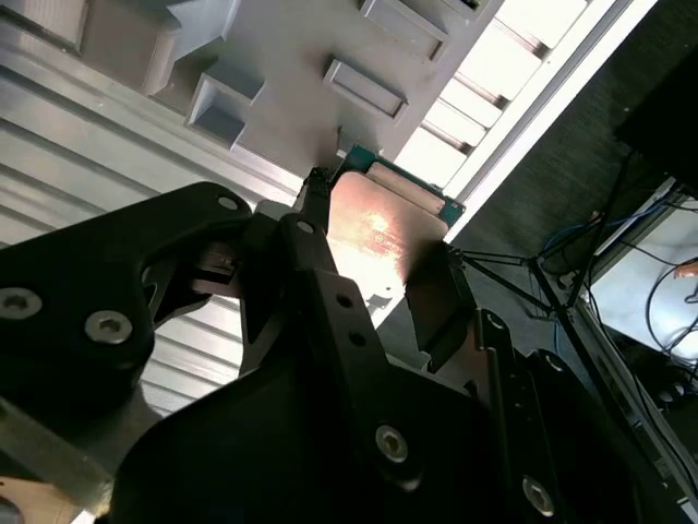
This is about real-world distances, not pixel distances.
line length pixel x=171, y=371 to pixel x=623, y=97 ... 1.223 meters.
depth order the cpu at pixel x=384, y=229 vs pixel x=576, y=174 - farther ... Pixel x=576, y=174.
pixel x=623, y=97 distance from viewpoint ... 1.099 meters.
